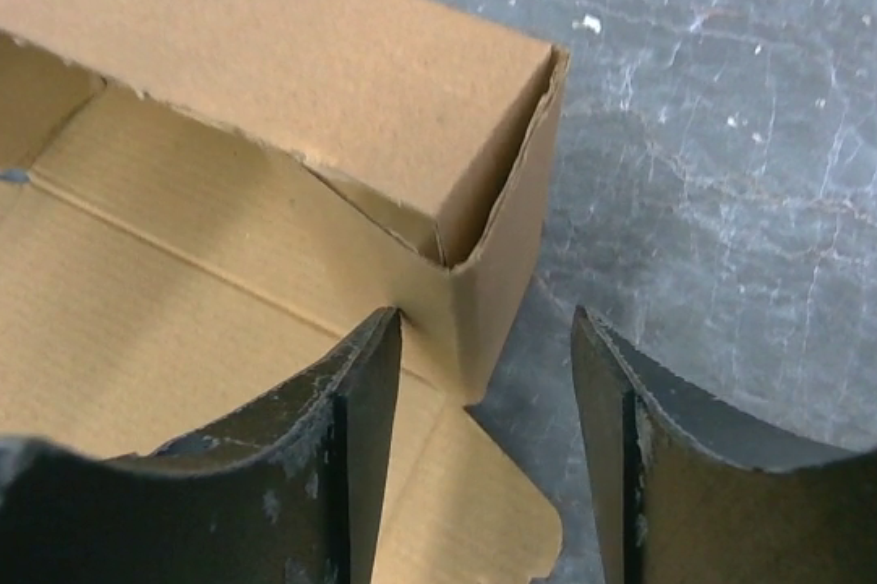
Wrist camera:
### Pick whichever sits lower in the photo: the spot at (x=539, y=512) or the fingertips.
the spot at (x=539, y=512)

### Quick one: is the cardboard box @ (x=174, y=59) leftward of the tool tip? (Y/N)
Y

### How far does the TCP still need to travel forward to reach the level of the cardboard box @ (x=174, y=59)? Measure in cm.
2.1

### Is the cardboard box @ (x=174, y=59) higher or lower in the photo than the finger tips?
higher

